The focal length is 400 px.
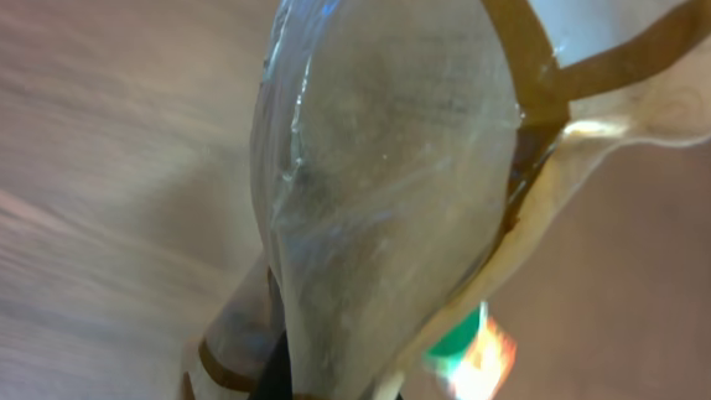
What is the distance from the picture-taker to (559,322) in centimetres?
46.5

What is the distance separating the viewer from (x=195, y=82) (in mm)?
320

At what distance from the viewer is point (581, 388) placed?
47.7 centimetres

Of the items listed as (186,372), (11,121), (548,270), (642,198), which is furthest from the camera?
(642,198)

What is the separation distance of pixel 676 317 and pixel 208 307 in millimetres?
594

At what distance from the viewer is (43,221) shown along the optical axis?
0.916ft

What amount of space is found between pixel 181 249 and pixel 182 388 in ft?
0.369

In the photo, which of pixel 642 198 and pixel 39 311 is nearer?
pixel 39 311

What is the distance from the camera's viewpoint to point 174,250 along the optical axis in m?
0.312

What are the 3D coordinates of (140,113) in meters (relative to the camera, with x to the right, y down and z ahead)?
(-0.167, -0.067, 0.304)

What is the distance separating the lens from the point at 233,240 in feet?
1.083

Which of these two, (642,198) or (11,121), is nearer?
(11,121)

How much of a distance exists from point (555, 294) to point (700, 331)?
27.2 cm

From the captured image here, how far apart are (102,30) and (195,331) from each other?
244 mm

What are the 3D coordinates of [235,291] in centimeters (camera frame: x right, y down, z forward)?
(-10.0, 7.7, 33.0)

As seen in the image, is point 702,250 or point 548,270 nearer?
point 548,270

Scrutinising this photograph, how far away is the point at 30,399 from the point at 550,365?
0.494 metres

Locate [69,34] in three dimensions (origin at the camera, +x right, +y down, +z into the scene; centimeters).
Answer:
(-21.1, -12.3, 28.7)

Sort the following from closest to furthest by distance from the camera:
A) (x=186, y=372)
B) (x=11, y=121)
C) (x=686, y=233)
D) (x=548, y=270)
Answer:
1. (x=11, y=121)
2. (x=186, y=372)
3. (x=548, y=270)
4. (x=686, y=233)

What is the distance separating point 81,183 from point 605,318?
0.568 metres

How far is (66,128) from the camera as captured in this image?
28.5cm

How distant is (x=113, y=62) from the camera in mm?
298

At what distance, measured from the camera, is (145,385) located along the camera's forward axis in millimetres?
303
